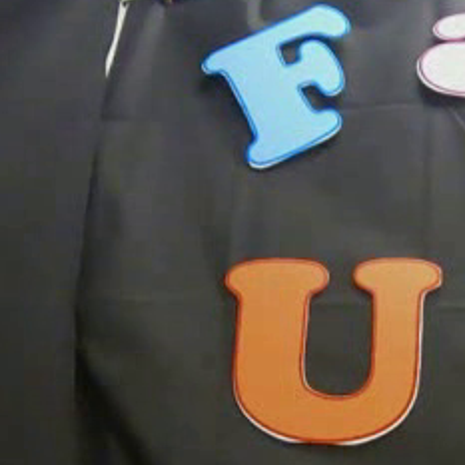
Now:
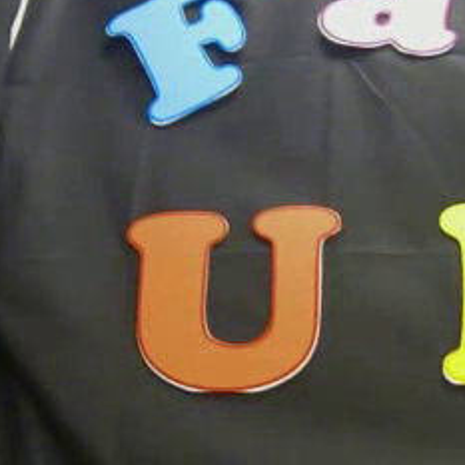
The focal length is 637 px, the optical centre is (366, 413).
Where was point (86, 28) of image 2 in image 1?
[181, 64]
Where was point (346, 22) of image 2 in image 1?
[444, 70]
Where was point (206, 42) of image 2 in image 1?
[305, 85]
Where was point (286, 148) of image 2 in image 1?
[386, 198]
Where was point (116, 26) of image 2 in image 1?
[212, 64]
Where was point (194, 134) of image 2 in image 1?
[293, 180]
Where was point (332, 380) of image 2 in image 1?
[429, 435]
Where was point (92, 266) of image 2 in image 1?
[189, 309]
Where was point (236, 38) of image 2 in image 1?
[335, 82]
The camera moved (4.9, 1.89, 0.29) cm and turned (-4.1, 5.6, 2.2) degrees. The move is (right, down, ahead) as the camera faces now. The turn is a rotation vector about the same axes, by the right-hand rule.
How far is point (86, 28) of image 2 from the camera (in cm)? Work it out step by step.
In image 1: (181, 64)
Lens distortion: too large to triangulate
Estimated depth ≈ 82.7 cm
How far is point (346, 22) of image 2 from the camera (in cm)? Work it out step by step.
In image 1: (444, 70)
Lens distortion: too large to triangulate
Estimated depth ≈ 84.0 cm
